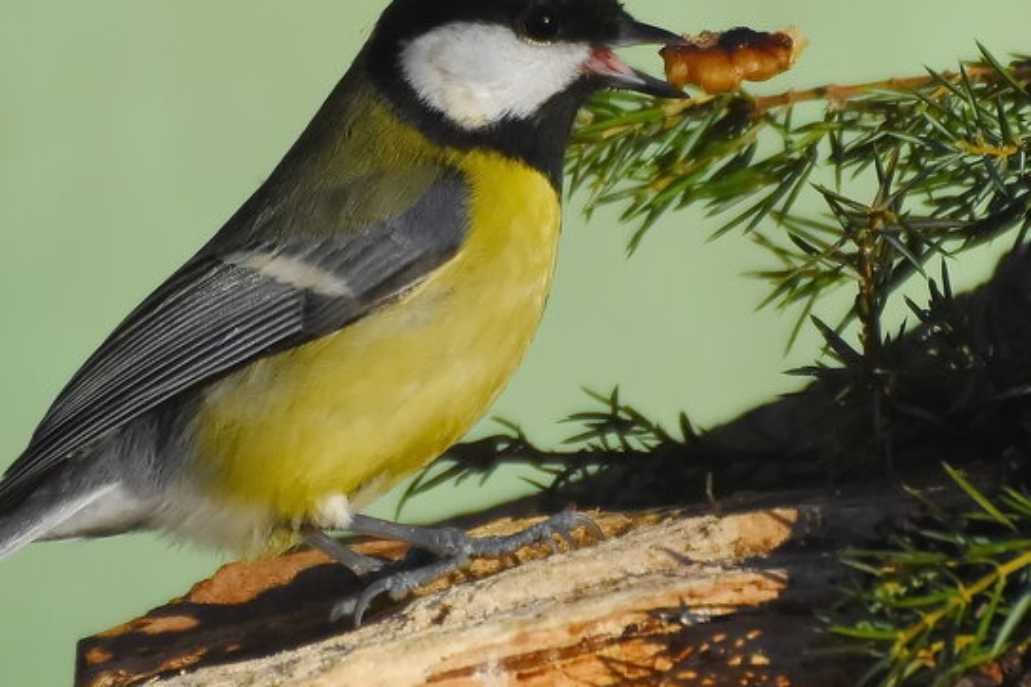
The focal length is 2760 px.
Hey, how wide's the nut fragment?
7 mm
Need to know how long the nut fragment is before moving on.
17 mm
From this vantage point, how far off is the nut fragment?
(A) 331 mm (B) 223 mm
A
